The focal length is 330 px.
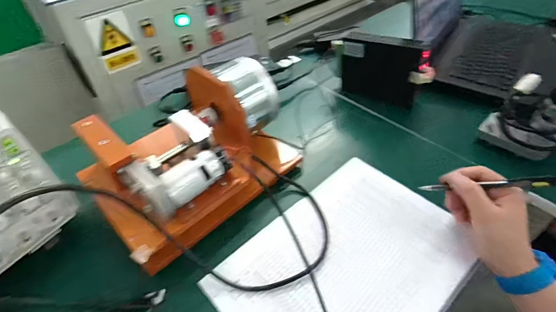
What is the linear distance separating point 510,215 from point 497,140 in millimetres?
201

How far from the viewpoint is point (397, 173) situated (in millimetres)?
646

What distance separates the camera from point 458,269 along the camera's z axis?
39.6cm

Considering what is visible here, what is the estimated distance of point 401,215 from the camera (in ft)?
1.456

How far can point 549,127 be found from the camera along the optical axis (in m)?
0.473

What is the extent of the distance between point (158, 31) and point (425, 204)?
2.855 ft

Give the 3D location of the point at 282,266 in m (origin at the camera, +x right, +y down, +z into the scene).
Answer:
(0.006, 0.139, 0.411)

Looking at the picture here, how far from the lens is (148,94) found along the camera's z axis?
1034mm

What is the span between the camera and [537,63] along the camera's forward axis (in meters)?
0.829

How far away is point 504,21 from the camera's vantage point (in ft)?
2.952

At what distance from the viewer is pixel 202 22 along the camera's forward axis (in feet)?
3.433

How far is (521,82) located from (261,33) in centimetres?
88.1

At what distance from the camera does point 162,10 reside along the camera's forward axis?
942mm

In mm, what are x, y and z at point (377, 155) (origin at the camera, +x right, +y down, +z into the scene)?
(202, -1, 667)

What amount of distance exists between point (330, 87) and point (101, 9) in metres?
0.625

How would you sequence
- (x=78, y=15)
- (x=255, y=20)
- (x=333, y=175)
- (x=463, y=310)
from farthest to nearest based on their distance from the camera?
(x=255, y=20)
(x=463, y=310)
(x=78, y=15)
(x=333, y=175)

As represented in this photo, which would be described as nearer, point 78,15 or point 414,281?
point 414,281

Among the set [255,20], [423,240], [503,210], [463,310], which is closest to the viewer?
[503,210]

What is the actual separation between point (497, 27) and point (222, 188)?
0.949 m

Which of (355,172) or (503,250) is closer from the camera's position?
(503,250)

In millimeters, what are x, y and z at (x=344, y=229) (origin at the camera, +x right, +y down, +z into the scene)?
(88, 98, 436)

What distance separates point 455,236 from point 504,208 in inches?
3.12
